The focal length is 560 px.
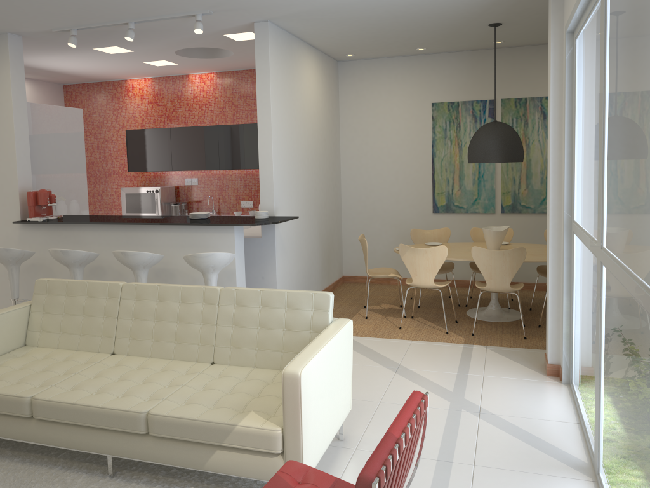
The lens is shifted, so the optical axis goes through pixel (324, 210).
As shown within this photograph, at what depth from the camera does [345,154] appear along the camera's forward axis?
810cm

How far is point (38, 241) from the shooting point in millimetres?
6010

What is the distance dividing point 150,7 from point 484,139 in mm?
3574

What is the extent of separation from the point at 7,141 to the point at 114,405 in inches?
161

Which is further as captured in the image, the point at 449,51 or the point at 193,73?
the point at 193,73

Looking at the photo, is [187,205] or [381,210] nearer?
[381,210]

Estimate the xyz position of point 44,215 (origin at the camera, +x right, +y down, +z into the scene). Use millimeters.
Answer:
(-3030, 46, 6075)

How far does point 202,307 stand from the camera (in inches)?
149

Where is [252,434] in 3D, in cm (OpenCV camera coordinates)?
(-36, 112, 280)

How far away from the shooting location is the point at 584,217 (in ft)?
11.8

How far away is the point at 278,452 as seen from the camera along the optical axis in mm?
2774

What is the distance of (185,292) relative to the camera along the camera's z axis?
12.6ft

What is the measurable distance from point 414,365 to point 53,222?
12.8ft

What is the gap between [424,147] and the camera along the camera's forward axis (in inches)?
305

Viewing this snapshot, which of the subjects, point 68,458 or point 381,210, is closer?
point 68,458

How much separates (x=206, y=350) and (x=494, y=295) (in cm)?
374

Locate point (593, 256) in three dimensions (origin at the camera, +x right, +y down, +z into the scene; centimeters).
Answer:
(155, 26, 326)

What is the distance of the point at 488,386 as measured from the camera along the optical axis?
4.32 m

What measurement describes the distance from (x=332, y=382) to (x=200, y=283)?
8.47 ft

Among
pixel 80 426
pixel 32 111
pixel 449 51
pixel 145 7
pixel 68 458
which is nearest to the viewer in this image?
pixel 80 426

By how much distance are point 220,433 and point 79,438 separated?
0.91 meters

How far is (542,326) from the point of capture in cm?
586

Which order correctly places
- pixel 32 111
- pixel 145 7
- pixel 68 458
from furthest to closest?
pixel 32 111 → pixel 145 7 → pixel 68 458
